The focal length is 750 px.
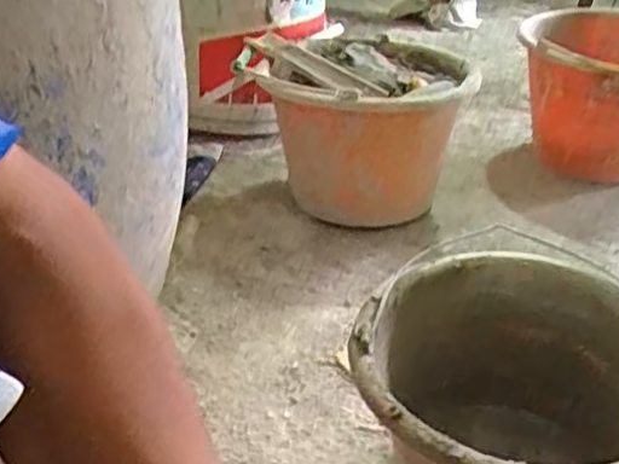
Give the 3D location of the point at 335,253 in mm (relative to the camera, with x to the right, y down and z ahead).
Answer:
(32, 26, 907)

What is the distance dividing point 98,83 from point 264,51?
397 millimetres

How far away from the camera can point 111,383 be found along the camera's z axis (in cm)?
29.1

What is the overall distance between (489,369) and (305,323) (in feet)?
0.722

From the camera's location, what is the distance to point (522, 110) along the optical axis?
1.251 meters

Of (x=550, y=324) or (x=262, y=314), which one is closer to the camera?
(x=550, y=324)

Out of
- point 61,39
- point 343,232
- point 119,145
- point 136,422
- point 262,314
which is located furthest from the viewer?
point 343,232

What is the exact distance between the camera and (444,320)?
0.650 m

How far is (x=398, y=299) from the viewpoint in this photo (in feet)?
1.970

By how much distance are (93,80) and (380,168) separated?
0.430 meters

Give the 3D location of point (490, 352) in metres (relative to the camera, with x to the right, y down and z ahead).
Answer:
(0.159, 0.106, 0.657)

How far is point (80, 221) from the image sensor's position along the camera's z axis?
1.003 feet

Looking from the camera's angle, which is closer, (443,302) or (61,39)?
(61,39)

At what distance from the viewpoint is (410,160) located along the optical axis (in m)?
0.899

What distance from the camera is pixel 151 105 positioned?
2.039 ft

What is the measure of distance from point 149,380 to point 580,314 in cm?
44.4

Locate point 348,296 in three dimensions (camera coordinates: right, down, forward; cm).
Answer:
(4.4, 7.2, 83.6)

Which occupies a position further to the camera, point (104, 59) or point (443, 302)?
point (443, 302)

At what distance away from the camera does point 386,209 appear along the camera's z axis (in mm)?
962

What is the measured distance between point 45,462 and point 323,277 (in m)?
0.572

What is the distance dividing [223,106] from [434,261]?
1.881ft

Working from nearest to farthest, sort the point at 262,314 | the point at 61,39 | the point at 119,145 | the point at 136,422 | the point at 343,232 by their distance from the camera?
the point at 136,422 < the point at 61,39 < the point at 119,145 < the point at 262,314 < the point at 343,232

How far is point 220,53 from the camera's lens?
3.442 ft
